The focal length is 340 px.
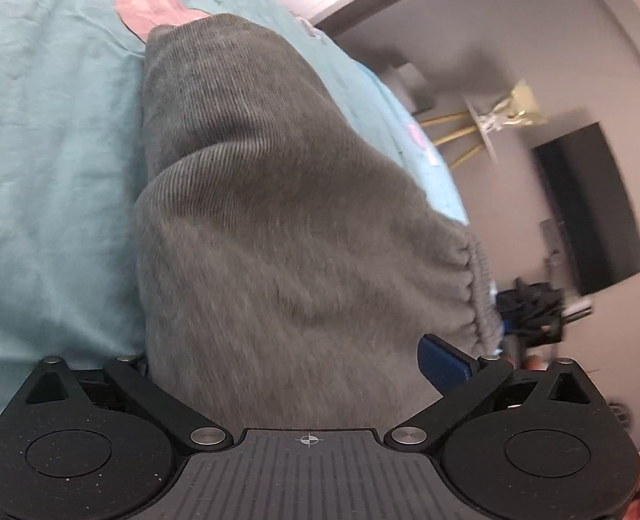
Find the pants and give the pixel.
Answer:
(288,208)

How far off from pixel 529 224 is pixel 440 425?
210.9 centimetres

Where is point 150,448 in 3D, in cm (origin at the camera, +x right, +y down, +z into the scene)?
(-3.2, 3.7, 5.2)

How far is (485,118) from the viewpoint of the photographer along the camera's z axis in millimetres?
1576

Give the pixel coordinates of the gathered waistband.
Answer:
(476, 291)

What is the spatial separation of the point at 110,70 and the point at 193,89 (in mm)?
67

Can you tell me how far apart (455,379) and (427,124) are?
2.027 metres

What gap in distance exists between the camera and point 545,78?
153.6 centimetres

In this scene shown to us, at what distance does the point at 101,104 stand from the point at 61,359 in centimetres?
12.3

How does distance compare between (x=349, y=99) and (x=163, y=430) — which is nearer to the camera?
(x=163, y=430)

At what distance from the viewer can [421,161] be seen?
0.635 m

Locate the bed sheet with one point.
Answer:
[33,145]

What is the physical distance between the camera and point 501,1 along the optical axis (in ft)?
5.046

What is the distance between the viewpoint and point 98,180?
0.397 ft

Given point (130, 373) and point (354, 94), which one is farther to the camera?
point (354, 94)

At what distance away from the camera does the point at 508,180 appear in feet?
5.856

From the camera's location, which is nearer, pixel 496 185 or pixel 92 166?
pixel 92 166

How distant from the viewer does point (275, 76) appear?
0.463 ft

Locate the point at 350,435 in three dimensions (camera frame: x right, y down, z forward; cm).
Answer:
(0.6, 3.6, 6.2)

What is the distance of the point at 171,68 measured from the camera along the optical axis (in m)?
0.131
